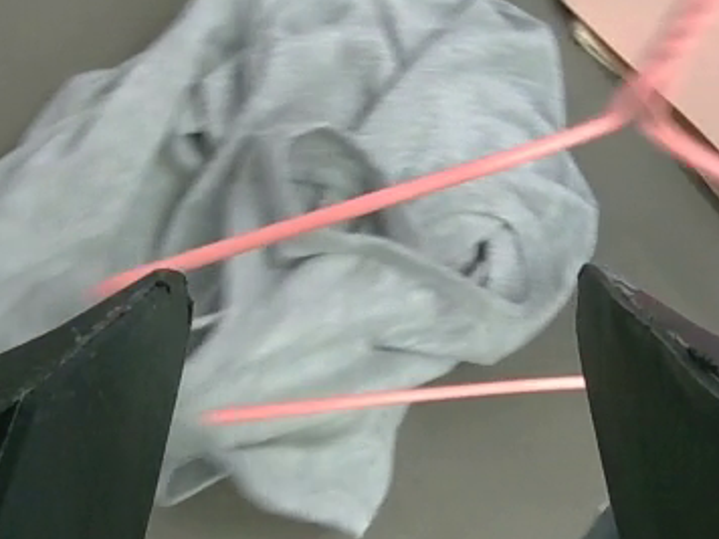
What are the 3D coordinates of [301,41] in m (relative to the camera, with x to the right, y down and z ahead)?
(-0.028, -0.112, 0.379)

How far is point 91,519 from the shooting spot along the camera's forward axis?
0.350 ft

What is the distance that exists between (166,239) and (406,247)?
11.5 cm

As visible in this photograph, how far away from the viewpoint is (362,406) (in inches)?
14.35

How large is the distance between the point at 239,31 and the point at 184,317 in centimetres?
27.8

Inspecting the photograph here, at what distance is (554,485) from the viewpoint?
434 millimetres

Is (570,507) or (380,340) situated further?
(570,507)

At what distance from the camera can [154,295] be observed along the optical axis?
13.1cm

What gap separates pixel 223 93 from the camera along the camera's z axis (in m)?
0.378

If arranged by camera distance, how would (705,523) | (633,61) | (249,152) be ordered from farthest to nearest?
(633,61), (249,152), (705,523)

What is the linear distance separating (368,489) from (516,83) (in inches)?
9.90

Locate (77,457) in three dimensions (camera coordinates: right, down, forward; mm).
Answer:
(-35, 23, 101)

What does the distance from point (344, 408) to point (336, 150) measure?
130 mm

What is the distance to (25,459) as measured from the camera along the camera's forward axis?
0.087 meters

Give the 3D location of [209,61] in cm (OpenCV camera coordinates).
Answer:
(-7.4, -10.3, 38.3)

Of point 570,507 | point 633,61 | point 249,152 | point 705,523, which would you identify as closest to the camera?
point 705,523

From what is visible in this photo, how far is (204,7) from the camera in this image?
1.254 feet

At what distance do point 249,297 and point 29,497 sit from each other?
28.5 cm

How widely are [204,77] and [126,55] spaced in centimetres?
6.0

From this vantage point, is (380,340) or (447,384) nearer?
(380,340)

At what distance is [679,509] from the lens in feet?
0.327

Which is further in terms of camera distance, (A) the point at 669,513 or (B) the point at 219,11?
(B) the point at 219,11

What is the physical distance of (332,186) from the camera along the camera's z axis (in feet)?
1.306
